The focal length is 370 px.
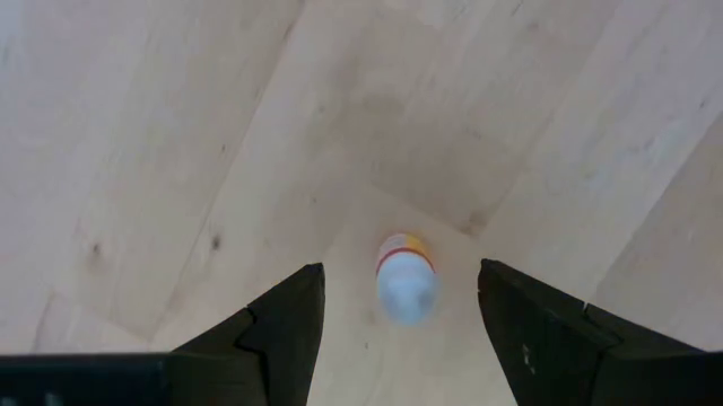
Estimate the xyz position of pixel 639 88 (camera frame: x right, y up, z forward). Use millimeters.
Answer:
(94, 40, 124)

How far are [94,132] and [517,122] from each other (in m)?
0.163

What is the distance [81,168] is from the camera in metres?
0.147

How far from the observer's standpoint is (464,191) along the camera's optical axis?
0.135 m

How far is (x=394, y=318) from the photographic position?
0.332 feet

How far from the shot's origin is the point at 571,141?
5.07 inches

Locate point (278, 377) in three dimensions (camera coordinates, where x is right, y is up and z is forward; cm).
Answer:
(-1.6, -3.1, 6.7)

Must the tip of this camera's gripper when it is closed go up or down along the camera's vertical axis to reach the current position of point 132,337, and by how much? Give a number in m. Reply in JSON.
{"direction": "down", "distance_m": 0.038}

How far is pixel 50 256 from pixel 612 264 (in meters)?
0.227

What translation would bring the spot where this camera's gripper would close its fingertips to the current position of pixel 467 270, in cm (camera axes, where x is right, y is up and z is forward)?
(2.9, -0.5, 3.0)

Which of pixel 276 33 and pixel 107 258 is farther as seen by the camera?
pixel 107 258

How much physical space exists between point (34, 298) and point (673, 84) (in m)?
0.265

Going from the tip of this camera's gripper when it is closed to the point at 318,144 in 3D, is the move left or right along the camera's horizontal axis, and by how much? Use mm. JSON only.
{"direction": "left", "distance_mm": 28}

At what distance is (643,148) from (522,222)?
0.048m

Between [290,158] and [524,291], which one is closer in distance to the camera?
[524,291]

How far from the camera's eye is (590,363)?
0.201 feet

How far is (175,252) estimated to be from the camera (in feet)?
0.490

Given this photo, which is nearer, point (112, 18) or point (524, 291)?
point (524, 291)

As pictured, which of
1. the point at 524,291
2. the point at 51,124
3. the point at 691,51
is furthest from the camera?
the point at 51,124

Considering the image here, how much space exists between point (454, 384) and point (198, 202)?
127 mm

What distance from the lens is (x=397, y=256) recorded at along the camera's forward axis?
0.359 feet

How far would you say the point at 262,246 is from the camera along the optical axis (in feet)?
0.478

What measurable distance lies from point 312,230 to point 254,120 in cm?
4.7

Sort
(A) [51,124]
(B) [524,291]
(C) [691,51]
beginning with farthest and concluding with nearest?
(A) [51,124] → (C) [691,51] → (B) [524,291]

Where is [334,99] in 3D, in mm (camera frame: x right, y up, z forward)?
(-11, 39, 134)

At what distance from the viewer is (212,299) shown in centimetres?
15.1

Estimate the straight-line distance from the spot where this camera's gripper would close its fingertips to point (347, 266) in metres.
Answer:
0.038
